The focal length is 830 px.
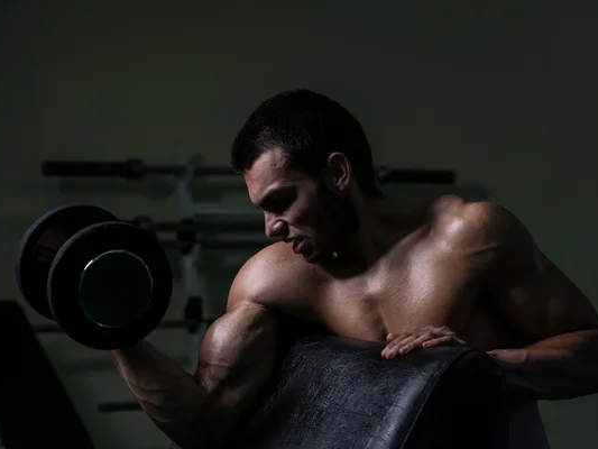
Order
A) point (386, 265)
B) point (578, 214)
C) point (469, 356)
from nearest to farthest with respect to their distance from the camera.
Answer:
point (469, 356) → point (386, 265) → point (578, 214)

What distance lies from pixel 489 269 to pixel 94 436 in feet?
6.72

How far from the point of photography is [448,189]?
344 centimetres

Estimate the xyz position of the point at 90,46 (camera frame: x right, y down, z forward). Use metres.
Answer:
(-0.77, -0.65, 3.06)

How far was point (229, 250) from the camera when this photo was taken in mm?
3164

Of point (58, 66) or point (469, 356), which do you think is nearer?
point (469, 356)

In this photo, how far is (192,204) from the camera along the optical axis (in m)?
3.01

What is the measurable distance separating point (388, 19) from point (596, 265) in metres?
1.35

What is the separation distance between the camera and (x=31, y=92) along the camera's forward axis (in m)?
3.00

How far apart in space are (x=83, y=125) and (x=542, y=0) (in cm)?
199

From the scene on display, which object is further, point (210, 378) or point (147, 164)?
point (147, 164)

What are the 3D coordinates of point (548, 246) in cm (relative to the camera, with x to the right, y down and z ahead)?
(104, 9, 347)

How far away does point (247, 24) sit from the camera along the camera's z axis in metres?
3.23

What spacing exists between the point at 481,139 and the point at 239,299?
2.17 m

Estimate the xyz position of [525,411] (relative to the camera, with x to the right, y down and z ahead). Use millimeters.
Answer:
(341, 281, 1250)

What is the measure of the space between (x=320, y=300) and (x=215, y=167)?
1.61m

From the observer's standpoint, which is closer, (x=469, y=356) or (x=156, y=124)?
(x=469, y=356)

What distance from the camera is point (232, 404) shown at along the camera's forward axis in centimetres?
141

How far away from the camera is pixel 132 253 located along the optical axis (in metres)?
1.16

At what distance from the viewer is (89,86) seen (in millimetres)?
3048

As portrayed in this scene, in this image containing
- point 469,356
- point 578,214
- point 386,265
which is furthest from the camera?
point 578,214

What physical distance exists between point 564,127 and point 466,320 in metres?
2.41

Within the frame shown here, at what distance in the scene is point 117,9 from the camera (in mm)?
3102
